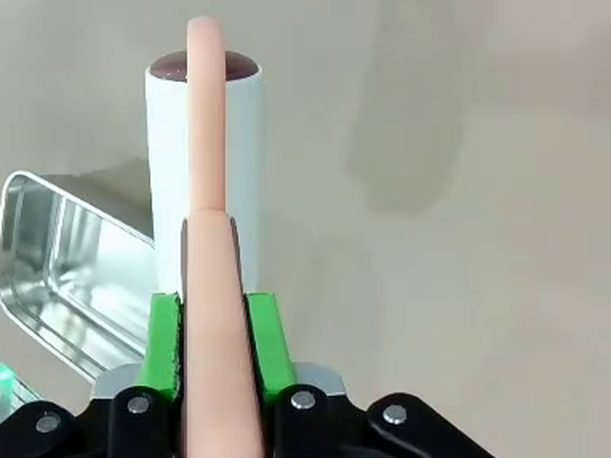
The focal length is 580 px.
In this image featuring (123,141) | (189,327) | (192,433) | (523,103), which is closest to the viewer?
(192,433)

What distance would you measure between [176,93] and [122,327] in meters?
0.31

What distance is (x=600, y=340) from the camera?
286mm

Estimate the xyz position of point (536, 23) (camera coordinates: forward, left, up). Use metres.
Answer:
(0.276, -0.124, 0.104)

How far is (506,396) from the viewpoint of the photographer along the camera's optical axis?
12.40 inches

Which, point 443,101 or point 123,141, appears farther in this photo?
point 123,141

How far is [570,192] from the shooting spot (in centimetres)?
28.4

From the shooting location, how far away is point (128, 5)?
395 mm

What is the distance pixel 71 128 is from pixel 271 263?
0.21 m

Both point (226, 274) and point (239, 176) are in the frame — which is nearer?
point (226, 274)

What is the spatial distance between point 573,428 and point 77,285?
38.8 centimetres

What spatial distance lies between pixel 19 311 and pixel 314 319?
0.25 meters

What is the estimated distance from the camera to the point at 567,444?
11.83 inches

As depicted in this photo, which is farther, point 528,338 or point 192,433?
point 528,338

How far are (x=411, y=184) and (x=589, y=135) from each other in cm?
10.3

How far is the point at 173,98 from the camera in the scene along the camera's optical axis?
17.5 centimetres

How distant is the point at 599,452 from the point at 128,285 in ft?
1.15

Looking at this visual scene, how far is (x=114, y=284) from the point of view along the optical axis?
442 millimetres

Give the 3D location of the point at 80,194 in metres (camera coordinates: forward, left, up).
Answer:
(0.377, 0.153, 0.022)

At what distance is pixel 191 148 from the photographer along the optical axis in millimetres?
163

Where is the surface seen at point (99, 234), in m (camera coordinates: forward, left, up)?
(0.444, 0.163, -0.006)

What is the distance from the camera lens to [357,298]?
1.145 ft

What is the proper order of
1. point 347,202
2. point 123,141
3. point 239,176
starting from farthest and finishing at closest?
point 123,141
point 347,202
point 239,176
